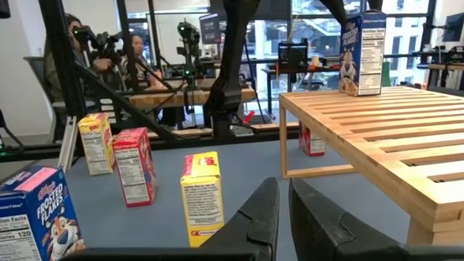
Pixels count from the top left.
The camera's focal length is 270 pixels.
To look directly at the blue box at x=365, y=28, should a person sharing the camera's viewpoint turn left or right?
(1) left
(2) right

2

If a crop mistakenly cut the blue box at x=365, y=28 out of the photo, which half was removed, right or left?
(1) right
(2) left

1

